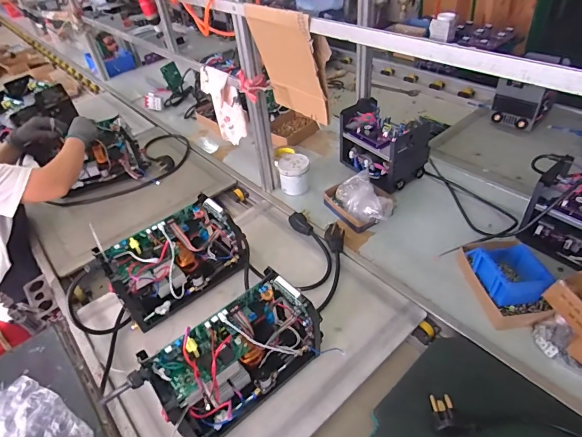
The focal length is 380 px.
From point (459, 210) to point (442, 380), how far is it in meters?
0.55

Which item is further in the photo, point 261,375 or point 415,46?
point 261,375

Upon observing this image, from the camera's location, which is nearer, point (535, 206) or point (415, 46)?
point (415, 46)

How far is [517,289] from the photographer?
0.82m

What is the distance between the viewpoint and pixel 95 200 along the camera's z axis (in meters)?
1.29

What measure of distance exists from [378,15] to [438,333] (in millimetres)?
968

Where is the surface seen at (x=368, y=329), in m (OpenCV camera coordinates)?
(0.168, 0.241, 0.815)

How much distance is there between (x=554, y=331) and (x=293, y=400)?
21.19 inches

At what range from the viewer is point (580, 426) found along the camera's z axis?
61.9 cm

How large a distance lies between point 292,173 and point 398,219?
1.117 ft

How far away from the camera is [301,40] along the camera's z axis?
0.75 m

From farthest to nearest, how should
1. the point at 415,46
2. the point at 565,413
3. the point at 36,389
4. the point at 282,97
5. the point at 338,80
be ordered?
the point at 338,80 > the point at 282,97 > the point at 36,389 > the point at 565,413 > the point at 415,46

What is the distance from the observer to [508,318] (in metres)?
0.79

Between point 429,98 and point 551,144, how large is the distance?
0.63 metres

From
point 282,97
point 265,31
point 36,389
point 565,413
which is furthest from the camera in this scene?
point 282,97

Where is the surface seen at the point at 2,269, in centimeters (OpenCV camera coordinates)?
(-82.5, 14.6, 107.7)

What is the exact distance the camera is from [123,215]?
120.6 centimetres

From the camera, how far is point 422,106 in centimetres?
178.3

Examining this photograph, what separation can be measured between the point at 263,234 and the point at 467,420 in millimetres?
659

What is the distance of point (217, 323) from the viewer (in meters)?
0.67

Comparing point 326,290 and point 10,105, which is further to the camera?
point 10,105

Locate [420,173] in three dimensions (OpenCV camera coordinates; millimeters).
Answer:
(403, -140, 1172)

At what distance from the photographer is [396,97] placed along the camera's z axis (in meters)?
1.85
